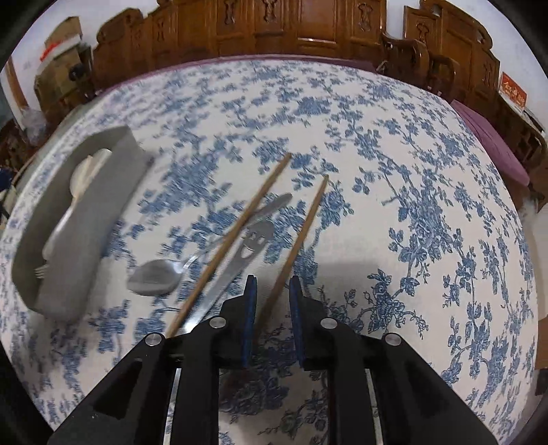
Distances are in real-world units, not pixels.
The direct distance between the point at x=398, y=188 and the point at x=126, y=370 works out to 0.230 m.
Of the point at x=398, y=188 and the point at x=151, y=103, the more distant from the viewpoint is the point at x=151, y=103.
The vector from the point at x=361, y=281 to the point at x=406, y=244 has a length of 0.054 m.
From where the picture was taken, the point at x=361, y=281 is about 0.133 m away.
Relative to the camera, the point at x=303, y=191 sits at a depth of 0.174 m.
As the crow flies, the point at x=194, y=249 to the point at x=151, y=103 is 0.362 m.
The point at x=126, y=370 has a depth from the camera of 0.046 m.
